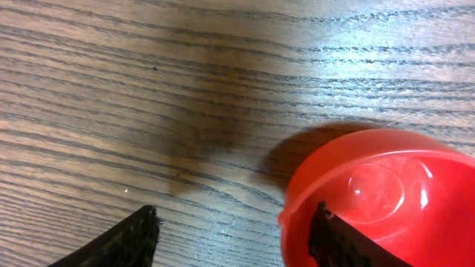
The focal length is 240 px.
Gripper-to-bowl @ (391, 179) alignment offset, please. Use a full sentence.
The offset is 0.059 m to the right and 0.017 m up.

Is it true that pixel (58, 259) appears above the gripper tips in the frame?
No.

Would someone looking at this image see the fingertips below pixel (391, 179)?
Yes.

